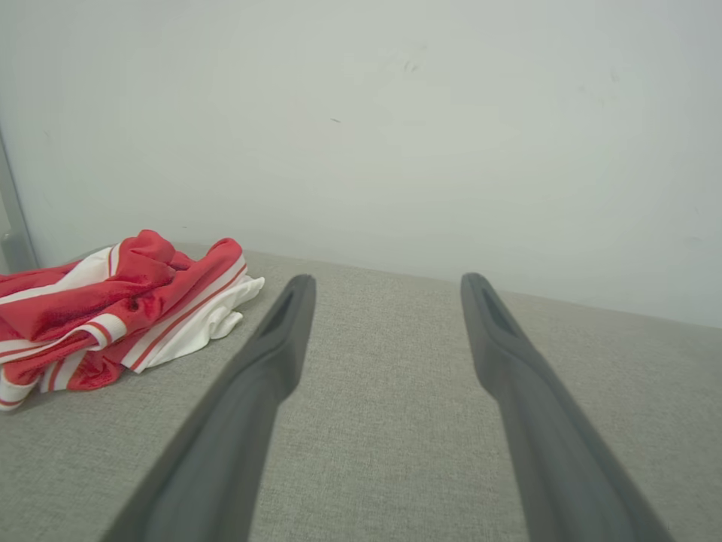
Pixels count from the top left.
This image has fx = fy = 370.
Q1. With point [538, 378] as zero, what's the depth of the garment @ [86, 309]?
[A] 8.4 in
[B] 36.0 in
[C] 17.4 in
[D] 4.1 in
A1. [A]

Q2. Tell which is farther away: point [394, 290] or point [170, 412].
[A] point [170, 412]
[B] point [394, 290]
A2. [B]

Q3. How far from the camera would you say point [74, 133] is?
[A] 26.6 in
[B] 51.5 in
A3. [A]

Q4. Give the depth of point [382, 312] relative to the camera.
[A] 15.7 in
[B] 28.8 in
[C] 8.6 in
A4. [A]

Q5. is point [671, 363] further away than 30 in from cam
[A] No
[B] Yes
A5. [A]

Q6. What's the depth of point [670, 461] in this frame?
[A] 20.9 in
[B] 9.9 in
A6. [B]

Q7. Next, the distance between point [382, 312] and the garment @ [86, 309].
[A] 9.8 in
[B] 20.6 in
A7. [A]

